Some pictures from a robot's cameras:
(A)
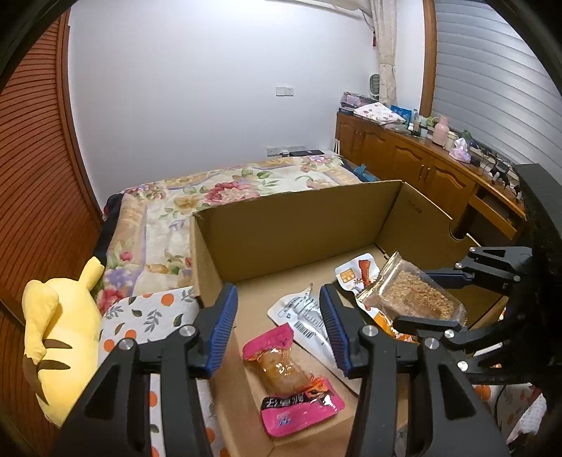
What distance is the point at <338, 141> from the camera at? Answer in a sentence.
The z-distance from the camera to the point at <338, 141> is 207 cm.
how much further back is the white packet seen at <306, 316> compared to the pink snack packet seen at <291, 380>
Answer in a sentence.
Subtracting the depth of the pink snack packet seen at <291, 380> from that of the white packet seen at <306, 316> gives 7 cm.
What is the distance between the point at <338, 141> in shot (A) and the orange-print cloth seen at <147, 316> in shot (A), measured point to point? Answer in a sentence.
Measured in 3D, the distance from the point at <338, 141> in shot (A) to the orange-print cloth seen at <147, 316> in shot (A) is 227 cm.
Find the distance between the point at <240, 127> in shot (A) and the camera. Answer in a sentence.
Measured from the camera, the point at <240, 127> in shot (A) is 175 cm away.
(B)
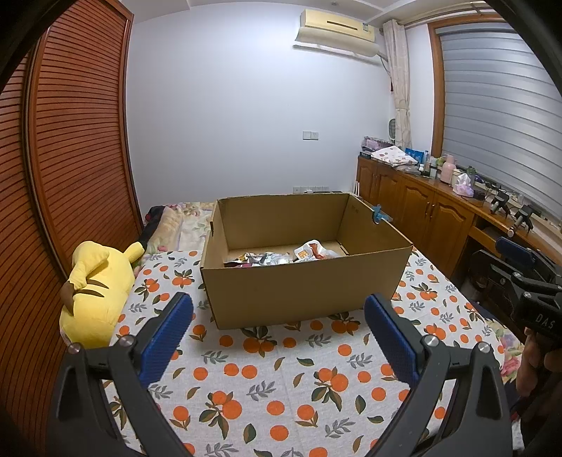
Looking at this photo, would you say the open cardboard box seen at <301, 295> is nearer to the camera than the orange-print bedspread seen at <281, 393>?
no
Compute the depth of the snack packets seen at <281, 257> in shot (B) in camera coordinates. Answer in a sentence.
The estimated depth of the snack packets seen at <281, 257> in shot (B) from the camera is 43 cm.
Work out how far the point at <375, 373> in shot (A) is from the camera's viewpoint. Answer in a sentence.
The z-distance from the camera to the point at <375, 373> in shot (A) is 5 cm.
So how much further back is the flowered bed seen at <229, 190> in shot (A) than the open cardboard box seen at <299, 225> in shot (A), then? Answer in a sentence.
The range offset of the flowered bed seen at <229, 190> in shot (A) beyond the open cardboard box seen at <299, 225> in shot (A) is 78 cm.
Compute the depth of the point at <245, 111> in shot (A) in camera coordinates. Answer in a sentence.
Along the camera's viewing axis, the point at <245, 111> in shot (A) is 166 cm out.
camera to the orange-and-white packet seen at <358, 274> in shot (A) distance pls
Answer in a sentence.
Seen from the camera, the orange-and-white packet seen at <358, 274> in shot (A) lies at a depth of 28 cm.
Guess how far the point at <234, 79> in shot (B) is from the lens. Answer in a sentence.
The estimated depth of the point at <234, 79> in shot (B) from the camera is 161 cm.
